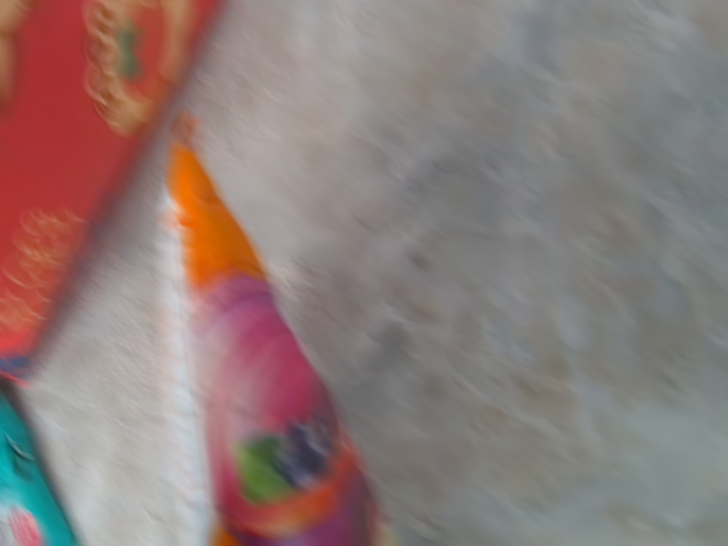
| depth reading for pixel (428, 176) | 22.9 cm. |
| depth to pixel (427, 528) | 21.0 cm. |
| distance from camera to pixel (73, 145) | 19.8 cm. |
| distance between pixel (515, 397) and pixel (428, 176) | 7.4 cm. |
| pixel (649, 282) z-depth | 20.4 cm. |
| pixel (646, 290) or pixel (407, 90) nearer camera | Pixel (646, 290). |
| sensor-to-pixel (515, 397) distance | 20.9 cm. |
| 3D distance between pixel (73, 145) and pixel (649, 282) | 18.1 cm. |
